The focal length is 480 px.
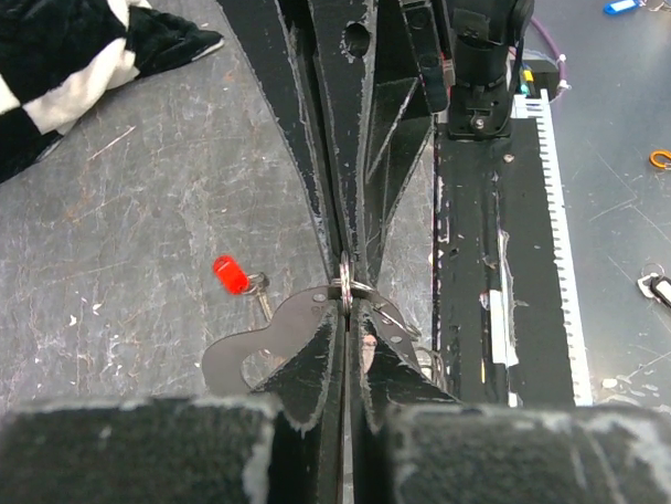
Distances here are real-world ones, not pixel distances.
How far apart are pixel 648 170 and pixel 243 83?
485mm

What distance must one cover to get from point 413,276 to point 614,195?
0.747 feet

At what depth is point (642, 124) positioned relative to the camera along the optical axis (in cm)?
51.7

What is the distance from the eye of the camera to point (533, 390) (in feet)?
1.290

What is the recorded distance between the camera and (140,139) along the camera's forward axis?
0.587 m

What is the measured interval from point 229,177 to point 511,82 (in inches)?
12.89

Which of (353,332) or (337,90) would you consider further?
(337,90)

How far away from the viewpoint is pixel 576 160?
50.3cm

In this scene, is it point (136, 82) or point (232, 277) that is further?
point (136, 82)

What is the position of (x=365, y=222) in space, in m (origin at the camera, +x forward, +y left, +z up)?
(0.155, -0.010, 0.009)

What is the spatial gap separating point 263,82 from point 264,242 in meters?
0.355

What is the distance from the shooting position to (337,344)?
109mm

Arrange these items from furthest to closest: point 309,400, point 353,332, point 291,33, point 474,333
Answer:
point 474,333, point 291,33, point 353,332, point 309,400

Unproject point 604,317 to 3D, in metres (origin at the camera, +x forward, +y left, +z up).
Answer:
(0.417, -0.241, -0.059)

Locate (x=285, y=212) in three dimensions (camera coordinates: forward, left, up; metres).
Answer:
(0.512, 0.053, 0.042)

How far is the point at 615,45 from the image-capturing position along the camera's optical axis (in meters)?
0.581

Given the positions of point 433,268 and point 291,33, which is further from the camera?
point 433,268

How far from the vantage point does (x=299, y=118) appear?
148 mm

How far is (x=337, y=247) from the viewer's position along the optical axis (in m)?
0.158

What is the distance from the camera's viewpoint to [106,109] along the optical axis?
0.620 meters

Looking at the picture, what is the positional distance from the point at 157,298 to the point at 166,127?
232mm

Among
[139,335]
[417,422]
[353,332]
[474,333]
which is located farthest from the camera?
[139,335]

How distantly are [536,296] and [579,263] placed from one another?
5.8 centimetres
